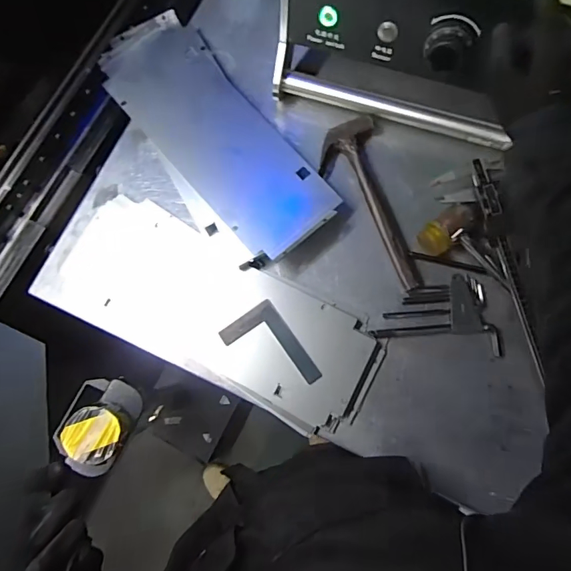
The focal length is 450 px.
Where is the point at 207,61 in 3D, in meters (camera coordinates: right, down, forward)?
(-0.116, -0.335, 0.684)

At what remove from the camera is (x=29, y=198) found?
0.702 metres

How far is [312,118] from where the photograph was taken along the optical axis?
68.6 centimetres

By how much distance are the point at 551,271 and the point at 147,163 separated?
0.553m

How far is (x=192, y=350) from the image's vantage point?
0.606 m

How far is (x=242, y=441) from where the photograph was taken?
59.57 inches

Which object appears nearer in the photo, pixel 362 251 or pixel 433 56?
pixel 433 56

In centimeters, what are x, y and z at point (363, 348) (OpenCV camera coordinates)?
(10.5, 8.4, 59.5)

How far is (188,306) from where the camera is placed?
62.4cm

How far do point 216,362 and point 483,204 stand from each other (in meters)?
0.413

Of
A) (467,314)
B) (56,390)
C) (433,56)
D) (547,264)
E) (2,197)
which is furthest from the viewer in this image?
(56,390)

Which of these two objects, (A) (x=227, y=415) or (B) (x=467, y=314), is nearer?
(B) (x=467, y=314)

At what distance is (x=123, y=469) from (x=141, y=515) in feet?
0.506

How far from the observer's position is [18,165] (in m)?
0.676

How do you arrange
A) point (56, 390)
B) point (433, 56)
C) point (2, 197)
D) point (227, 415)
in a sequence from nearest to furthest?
point (433, 56) < point (2, 197) < point (56, 390) < point (227, 415)

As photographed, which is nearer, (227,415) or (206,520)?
(206,520)

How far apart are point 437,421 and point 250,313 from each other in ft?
0.943

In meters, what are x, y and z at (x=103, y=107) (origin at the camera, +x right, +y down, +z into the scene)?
(-0.284, -0.278, 0.722)

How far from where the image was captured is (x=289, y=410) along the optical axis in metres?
0.586

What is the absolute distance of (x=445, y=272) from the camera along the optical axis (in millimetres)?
624

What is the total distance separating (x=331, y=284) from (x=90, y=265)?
0.342 metres

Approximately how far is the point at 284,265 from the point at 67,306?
0.304m

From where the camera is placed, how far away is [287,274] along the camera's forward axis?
0.637 meters
